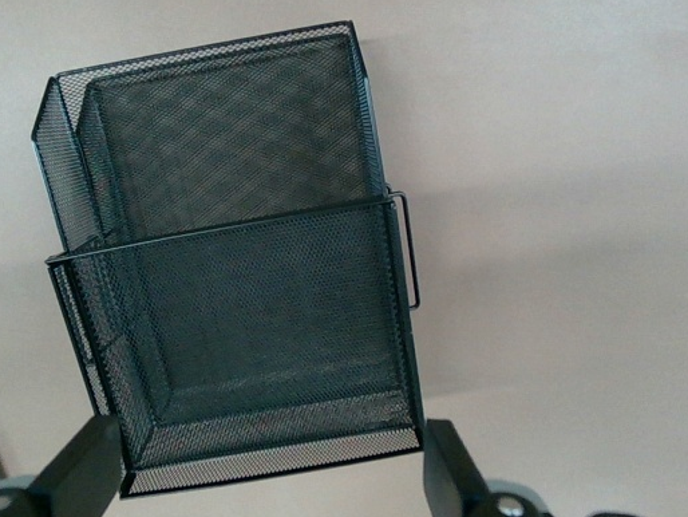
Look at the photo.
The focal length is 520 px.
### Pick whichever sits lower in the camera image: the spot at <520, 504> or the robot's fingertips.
the spot at <520, 504>

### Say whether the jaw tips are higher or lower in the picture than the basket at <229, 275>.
lower

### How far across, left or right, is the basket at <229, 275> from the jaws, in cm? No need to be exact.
left: 7 cm

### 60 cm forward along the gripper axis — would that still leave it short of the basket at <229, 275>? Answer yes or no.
no

